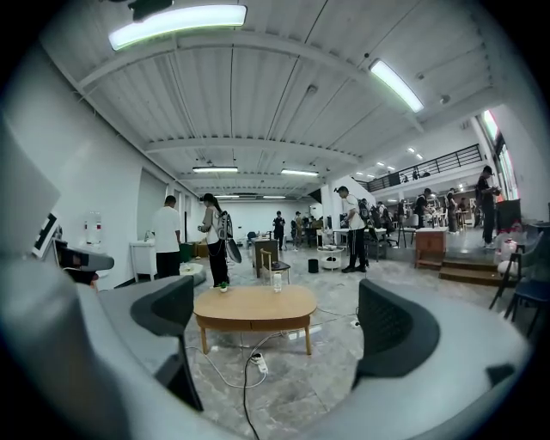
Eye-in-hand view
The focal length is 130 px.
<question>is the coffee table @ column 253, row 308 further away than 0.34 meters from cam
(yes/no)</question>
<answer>yes</answer>
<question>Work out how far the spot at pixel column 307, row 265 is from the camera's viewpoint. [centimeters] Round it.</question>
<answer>The spot at pixel column 307, row 265 has a depth from the camera of 317 centimeters.</answer>
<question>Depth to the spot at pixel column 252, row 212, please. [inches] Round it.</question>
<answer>In camera coordinates, the spot at pixel column 252, row 212 has a depth of 206 inches.</answer>
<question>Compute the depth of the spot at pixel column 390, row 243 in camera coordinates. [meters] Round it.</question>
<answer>From the viewpoint of this photo, the spot at pixel column 390, row 243 is 2.81 meters away.</answer>
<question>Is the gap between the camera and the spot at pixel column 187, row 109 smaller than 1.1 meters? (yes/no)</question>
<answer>no</answer>
